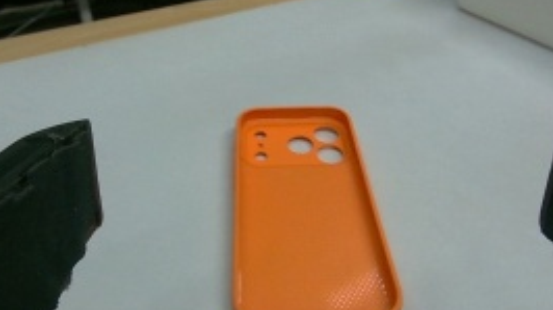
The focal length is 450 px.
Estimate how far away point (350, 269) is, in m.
0.216
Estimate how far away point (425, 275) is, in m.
0.215
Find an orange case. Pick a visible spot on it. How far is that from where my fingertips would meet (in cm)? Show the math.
Where the fingertips would meet: at (319, 149), depth ≈ 11.2 cm
Orange case: at (317, 288), depth ≈ 20.6 cm
Ahead = object depth - fingertip depth = 20.6 - 11.2 = 9.4 cm
Right of the fingertips ≈ 0.8 cm
Down from the fingertips ≈ 6.9 cm
Straight-line distance = √(ahead² + right² + down²) = √(9.4² + 0.8² + 6.9²) = 11.7 cm
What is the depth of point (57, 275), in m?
0.075
